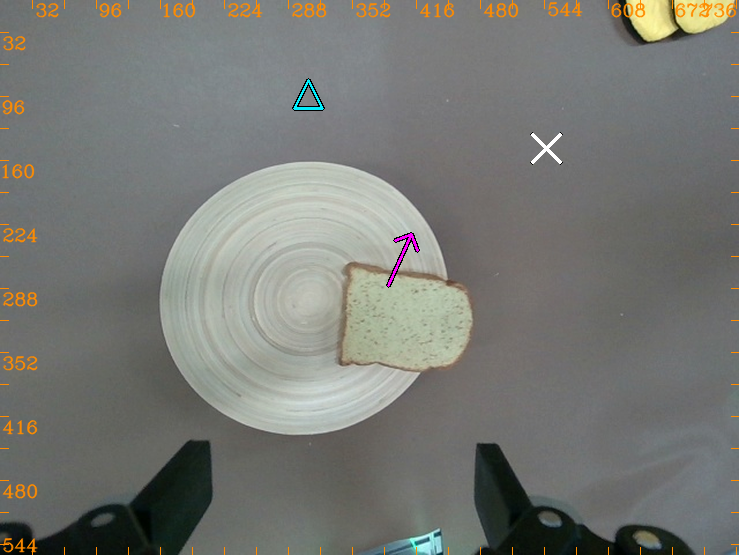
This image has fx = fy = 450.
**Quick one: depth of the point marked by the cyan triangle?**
45.3 centimeters

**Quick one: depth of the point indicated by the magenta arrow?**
48.1 centimeters

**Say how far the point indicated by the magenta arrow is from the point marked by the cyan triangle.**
17.8 centimeters

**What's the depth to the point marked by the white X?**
52.9 centimeters

